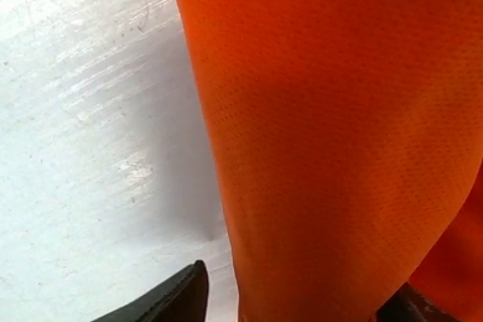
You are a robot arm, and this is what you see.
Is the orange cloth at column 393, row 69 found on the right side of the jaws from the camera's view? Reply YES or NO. YES.
